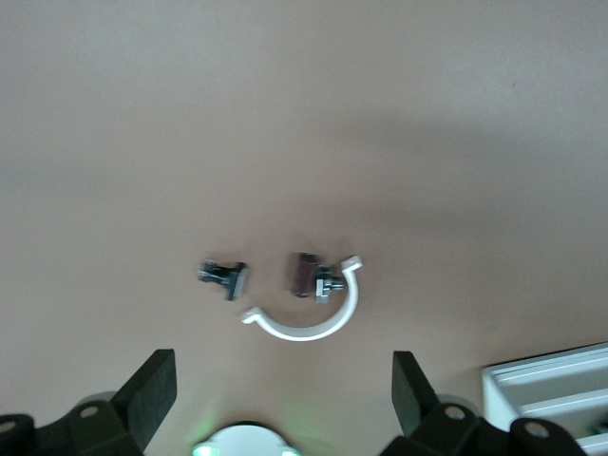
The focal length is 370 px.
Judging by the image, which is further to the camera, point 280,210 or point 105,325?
point 105,325

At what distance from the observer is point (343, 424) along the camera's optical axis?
68.7 centimetres

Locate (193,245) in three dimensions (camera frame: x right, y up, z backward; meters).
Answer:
(-0.165, -0.020, -0.535)

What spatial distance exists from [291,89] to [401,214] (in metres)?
0.229

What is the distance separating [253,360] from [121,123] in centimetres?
41.4

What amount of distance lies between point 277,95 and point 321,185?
0.428 feet

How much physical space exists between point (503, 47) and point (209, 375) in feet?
2.136

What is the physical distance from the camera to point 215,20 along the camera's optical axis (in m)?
0.427

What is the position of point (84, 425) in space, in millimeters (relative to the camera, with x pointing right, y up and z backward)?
(-60, -52, -98)

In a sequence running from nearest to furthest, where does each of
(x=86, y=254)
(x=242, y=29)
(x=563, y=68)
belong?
(x=242, y=29)
(x=563, y=68)
(x=86, y=254)

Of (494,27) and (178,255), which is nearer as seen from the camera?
(494,27)

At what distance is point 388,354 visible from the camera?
0.627 meters

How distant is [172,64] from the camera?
1.452ft

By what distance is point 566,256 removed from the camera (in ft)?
1.866

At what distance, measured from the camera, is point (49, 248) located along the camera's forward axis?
1.726ft

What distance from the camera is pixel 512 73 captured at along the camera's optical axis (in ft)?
1.520

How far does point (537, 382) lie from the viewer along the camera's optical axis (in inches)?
24.74

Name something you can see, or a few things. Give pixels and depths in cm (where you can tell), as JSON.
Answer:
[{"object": "white C-shaped ring", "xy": [314, 333]}, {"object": "cabinet", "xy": [551, 385], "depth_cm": 62.5}]
